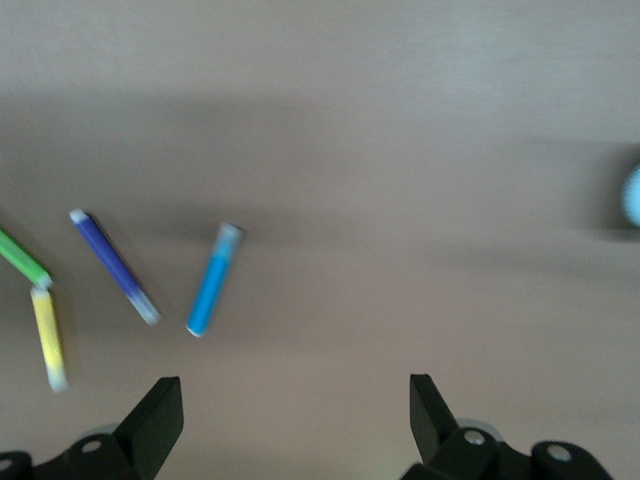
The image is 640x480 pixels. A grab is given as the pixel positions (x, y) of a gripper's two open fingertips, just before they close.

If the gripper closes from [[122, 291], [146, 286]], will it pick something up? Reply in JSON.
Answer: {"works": true}

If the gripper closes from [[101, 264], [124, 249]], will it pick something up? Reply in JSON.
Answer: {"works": true}

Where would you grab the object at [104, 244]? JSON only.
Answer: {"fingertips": [[106, 272], [132, 260]]}

